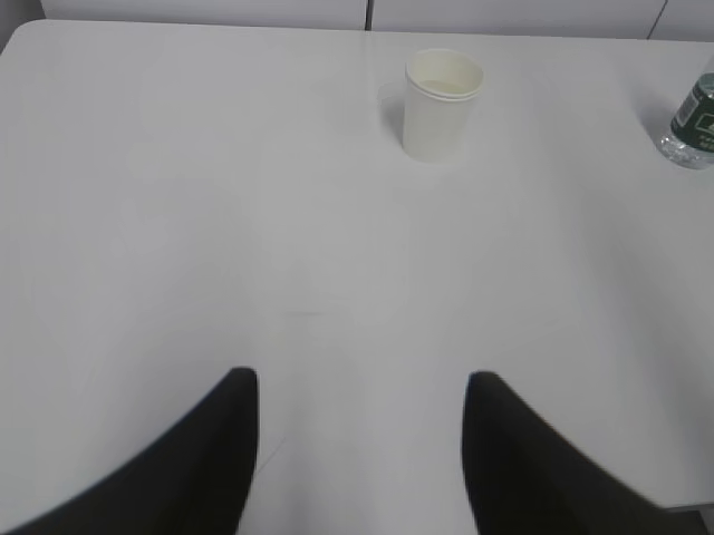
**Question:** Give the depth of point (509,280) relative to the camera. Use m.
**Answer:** 0.446 m

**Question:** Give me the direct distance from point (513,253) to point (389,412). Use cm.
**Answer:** 18.2 cm

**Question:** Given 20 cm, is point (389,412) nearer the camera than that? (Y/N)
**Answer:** N

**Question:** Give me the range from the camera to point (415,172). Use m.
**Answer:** 0.523 m

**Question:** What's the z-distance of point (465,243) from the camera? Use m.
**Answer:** 0.468 m

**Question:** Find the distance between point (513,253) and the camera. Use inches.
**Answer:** 18.3 in

